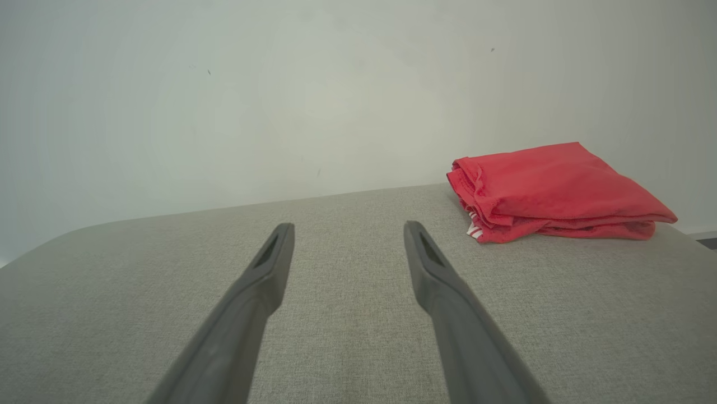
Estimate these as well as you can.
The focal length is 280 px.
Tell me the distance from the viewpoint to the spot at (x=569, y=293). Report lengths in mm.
232
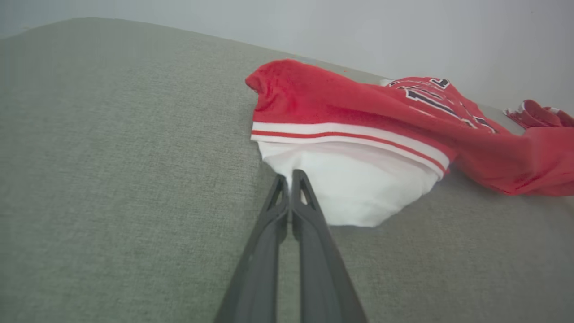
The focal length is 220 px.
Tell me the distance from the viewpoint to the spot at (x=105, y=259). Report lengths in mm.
115
